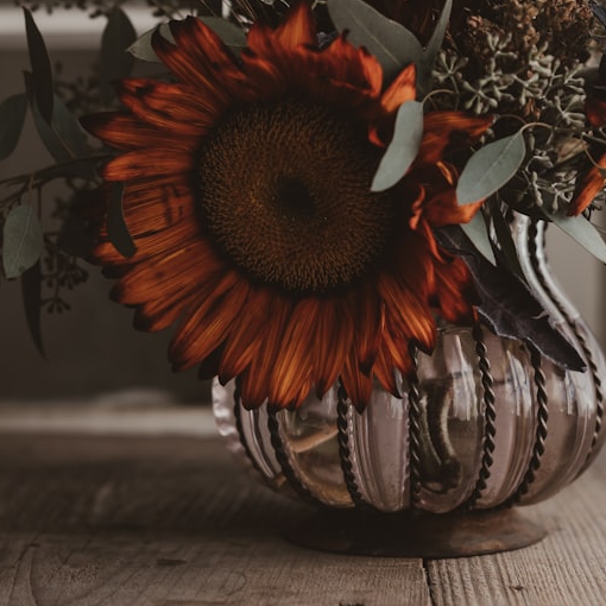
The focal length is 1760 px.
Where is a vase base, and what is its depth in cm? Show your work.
Pixel: (416, 532)
Edge pixels: (283, 535), (544, 532)
Size in the image = √((544 - 283)² + (535 - 532)²) = 261 px
Physical size ≈ 10.9 cm
Depth = focal length × physical size / size in the image = 1760 × 10.9 / 261 = 73.5 cm
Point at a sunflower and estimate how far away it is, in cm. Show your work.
Pixel: (283, 212)
Edge pixels: (158, 40), (393, 390)
Size in the image = √((393 - 158)² + (390 - 40)²) = 422 px
Physical size ≈ 15.9 cm
Depth = focal length × physical size / size in the image = 1760 × 15.9 / 422 = 66.3 cm
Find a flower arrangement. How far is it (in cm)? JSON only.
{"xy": [376, 103], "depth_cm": 63.9}
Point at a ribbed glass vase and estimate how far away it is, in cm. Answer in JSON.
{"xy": [441, 421], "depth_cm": 70.5}
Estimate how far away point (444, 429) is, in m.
0.705
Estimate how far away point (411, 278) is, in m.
0.651
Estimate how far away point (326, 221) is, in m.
0.661
